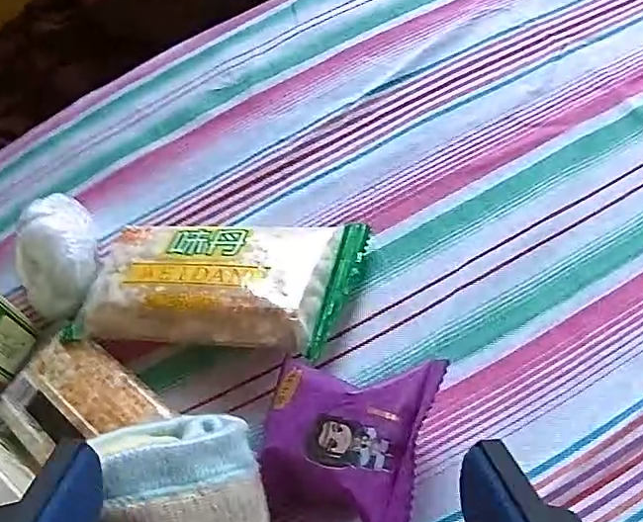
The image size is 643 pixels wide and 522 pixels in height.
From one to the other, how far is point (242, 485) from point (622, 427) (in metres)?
0.119

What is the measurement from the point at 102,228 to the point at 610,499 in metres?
0.249

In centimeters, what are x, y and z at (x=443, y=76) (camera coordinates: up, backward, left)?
(8.8, -27.7, -5.9)

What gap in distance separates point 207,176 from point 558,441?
0.194 metres

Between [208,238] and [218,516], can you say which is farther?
[208,238]

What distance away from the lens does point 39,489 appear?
0.302ft

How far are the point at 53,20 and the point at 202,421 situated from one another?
0.599 metres

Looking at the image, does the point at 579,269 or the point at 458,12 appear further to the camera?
the point at 458,12

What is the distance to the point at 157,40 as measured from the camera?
440mm

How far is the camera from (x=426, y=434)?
7.53 inches

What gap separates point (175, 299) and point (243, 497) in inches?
3.53

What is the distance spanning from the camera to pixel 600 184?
223 millimetres

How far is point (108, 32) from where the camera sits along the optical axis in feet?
1.602

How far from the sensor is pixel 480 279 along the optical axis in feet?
0.712

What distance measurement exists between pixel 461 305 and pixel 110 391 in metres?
0.134

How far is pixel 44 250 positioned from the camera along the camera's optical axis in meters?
0.245

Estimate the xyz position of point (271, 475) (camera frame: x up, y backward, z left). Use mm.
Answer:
(-65, -175, 15)

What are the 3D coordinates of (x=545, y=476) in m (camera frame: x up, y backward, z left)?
(-0.066, -0.172, -0.071)

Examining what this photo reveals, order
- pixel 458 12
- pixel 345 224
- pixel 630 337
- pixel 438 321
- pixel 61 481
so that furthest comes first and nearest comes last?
1. pixel 458 12
2. pixel 345 224
3. pixel 438 321
4. pixel 630 337
5. pixel 61 481

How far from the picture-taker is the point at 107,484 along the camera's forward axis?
0.138 meters

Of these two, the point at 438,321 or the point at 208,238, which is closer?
the point at 438,321

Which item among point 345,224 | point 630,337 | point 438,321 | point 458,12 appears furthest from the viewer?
point 458,12

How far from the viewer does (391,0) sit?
32.1 cm
